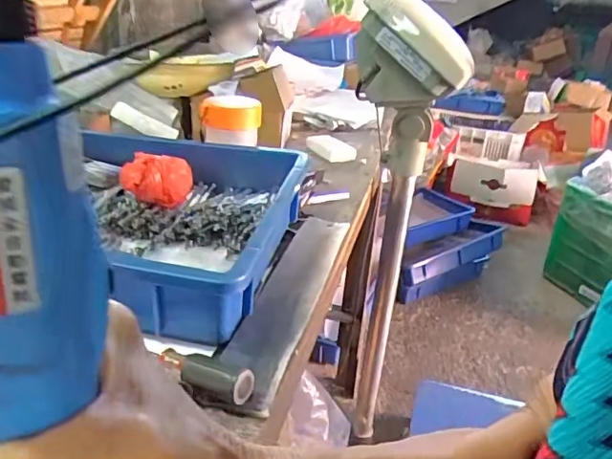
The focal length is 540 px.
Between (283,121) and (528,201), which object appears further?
(528,201)

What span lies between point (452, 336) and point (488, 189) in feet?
3.45

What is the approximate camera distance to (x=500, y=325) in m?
1.74

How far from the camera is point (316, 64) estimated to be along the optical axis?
1.76 metres

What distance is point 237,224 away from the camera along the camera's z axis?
0.58 m

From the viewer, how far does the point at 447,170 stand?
8.935 feet

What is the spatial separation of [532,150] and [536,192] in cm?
23.8

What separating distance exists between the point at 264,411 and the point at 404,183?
1.932ft

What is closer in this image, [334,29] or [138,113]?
[138,113]

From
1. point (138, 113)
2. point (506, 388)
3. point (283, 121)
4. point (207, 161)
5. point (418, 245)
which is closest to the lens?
point (207, 161)

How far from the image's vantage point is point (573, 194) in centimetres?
192.4

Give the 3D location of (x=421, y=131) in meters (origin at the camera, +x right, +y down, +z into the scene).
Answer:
(0.178, -0.152, 0.834)

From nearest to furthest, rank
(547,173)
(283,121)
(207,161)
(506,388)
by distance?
1. (207,161)
2. (283,121)
3. (506,388)
4. (547,173)

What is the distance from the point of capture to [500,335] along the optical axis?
5.551 feet

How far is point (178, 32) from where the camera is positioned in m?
2.01

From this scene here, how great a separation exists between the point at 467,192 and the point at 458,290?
0.65 m

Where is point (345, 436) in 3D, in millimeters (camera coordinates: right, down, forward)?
(89, 465, 1210)

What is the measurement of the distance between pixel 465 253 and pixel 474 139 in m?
1.07

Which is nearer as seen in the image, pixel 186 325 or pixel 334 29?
pixel 186 325

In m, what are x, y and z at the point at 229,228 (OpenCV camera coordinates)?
(-0.082, -0.002, 0.574)

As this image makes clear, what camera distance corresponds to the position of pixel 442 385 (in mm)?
1231

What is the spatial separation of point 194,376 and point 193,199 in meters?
0.29

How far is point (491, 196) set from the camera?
2.51 m
